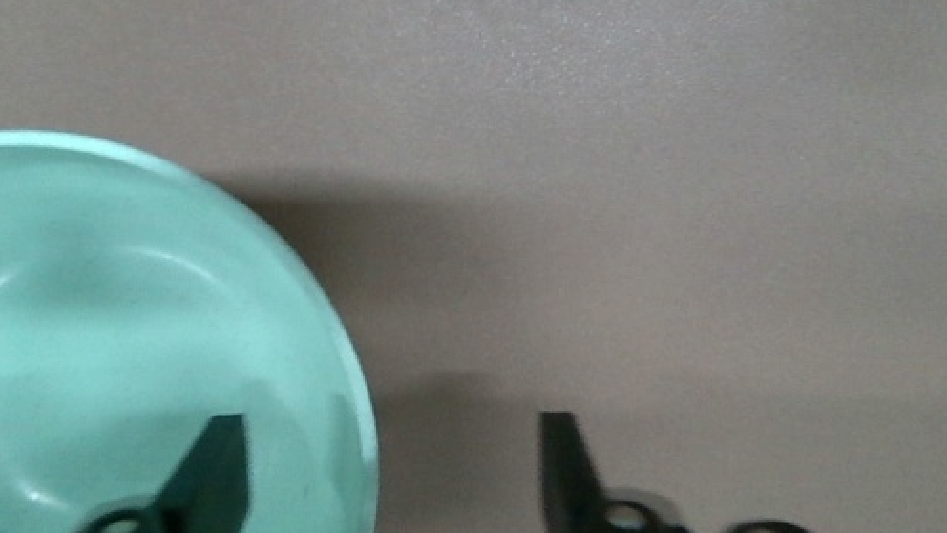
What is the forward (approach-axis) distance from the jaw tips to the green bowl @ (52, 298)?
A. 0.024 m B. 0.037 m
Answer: A
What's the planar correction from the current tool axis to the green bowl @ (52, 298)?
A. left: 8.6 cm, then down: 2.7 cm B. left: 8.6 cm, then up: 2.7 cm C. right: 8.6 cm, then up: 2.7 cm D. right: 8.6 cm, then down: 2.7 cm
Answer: B
